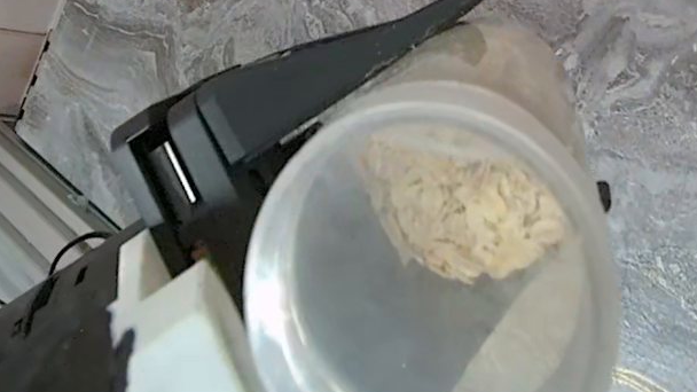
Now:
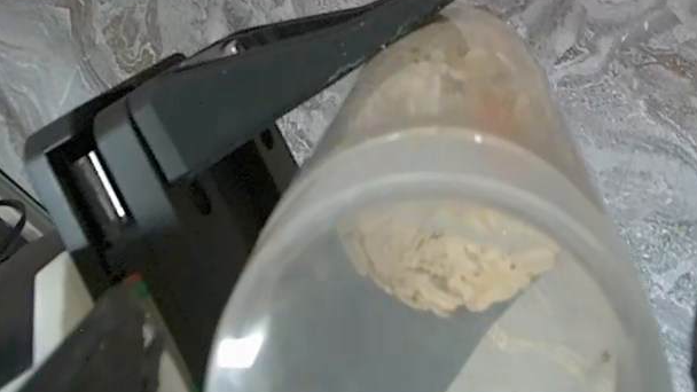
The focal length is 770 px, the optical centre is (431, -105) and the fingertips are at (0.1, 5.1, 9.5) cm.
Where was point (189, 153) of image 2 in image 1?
[246, 140]
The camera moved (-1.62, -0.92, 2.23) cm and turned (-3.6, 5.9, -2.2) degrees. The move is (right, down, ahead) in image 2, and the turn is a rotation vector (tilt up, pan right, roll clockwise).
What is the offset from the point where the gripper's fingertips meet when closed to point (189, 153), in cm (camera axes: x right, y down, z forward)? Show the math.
Match in image 1: (246, 140)
Lens distortion: small
With the camera's turn undone = (246, 140) rotated by (3.6, -5.9, 2.2) degrees = (155, 86)
Parallax in y = 86 − 153 = -67 px
Pixels from centre = 86 − (-105) = 191 px
Depth = (focal length × move down − pixels from centre × move ahead) / parallax = (770 × (-0.92) − 191 × 2.23) / (-67) = (-708.4 − 425.93) / (-67) = -1134.33 / (-67) = 16.9 cm
Right of the camera ≈ -5.3 cm
Down from the camera ≈ 5.3 cm
Offset = (right, down, depth) − fingertips = (-5.3, 5.3, 16.9) − (0.1, 5.1, 9.5) = (-5.4, 0.2, 7.4) cm
Would closing now pinch that exact spot? no
